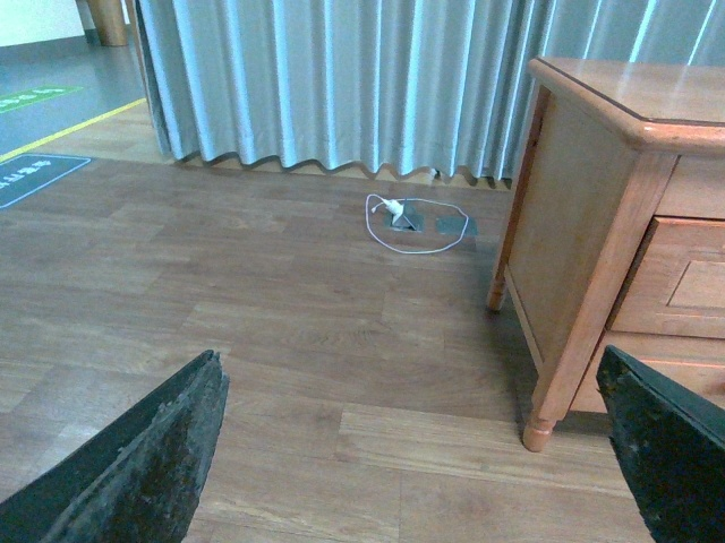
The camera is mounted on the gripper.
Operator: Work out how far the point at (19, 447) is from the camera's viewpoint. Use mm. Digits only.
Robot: 696
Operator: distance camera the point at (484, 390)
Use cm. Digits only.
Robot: 82.7
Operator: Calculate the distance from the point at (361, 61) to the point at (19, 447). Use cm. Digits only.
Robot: 128.5
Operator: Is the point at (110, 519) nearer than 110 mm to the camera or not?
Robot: yes
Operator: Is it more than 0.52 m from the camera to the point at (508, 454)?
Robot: yes
